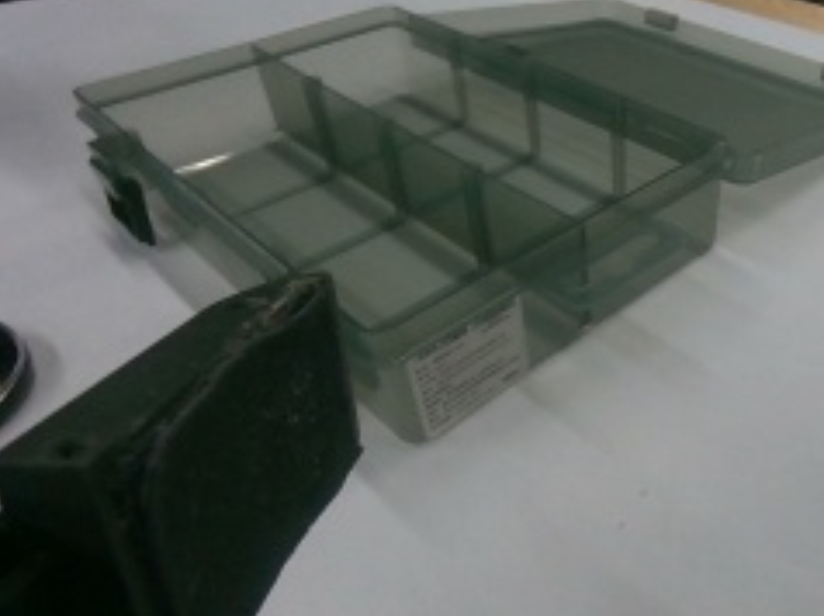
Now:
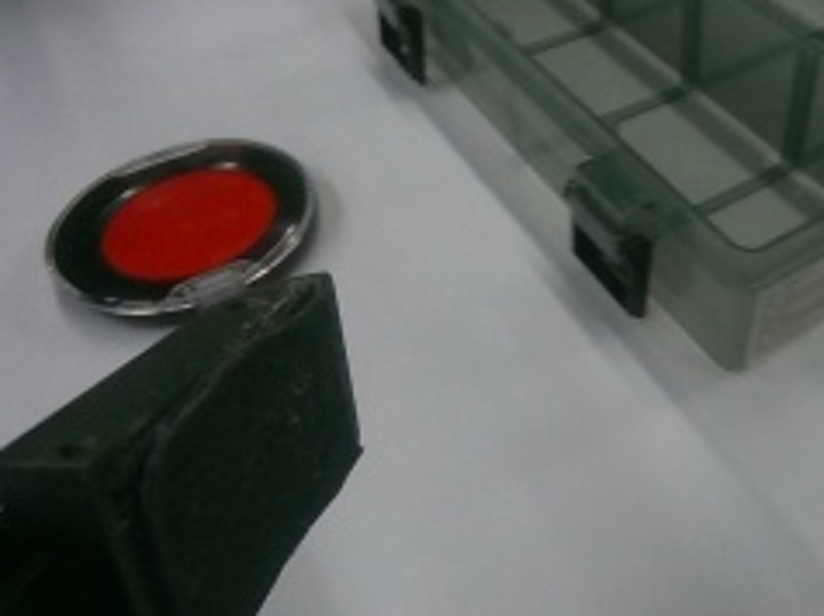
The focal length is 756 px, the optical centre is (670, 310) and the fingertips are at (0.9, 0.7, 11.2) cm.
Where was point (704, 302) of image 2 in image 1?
[386, 391]
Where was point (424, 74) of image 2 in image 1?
[153, 236]
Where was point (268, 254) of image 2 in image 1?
out of view
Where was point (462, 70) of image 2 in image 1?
[190, 228]
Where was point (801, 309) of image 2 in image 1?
[468, 380]
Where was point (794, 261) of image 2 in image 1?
[434, 336]
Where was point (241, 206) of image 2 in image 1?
out of view
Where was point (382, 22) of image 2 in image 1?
[108, 196]
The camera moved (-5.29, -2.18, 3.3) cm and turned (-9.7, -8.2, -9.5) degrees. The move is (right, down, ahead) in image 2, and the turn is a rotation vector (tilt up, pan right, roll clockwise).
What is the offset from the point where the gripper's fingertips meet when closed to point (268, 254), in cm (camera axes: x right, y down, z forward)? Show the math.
In image 1: out of view, so can't triangulate
Depth by eye ≈ 18.3 cm
Right of the camera = (x - centre x) * depth / focal length = (268 - 670) * 18.3 / 756 = -9.7 cm
Down from the camera = (y - centre y) * depth / focal length = (254 - 310) * 18.3 / 756 = -1.4 cm
Offset = (right, down, depth) - fingertips = (-9.7, -1.4, 18.3) - (0.9, 0.7, 11.2) = (-10.6, -2.1, 7.1) cm
Would the fingertips close on that exact spot? no
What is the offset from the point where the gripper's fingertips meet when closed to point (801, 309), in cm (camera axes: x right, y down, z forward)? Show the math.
In image 1: (468, 380)
Lens distortion: small
With the camera's turn undone = (468, 380) rotated by (9.7, 8.2, 9.5) degrees = (582, 227)
Shift in x = 582 - 801 = -219 px
Pixels from centre = 582 - 670 = -88 px
Depth = (focal length * move right - pixels from centre * move ahead) / shift = (756 * (-5.29) - (-88) * 3.3) / (-219) = (-3999.24 - (-290.4)) / (-219) = -3708.84 / (-219) = 16.9 cm
Right of the camera = (x - centre x) * depth / focal length = (801 - 670) * 16.9 / 756 = 2.9 cm
Down from the camera = (y - centre y) * depth / focal length = (309 - 310) * 16.9 / 756 = 0.0 cm
Offset = (right, down, depth) - fingertips = (2.9, 0.0, 16.9) - (0.9, 0.7, 11.2) = (2.0, -0.7, 5.7) cm
Would the fingertips close on that exact spot? no
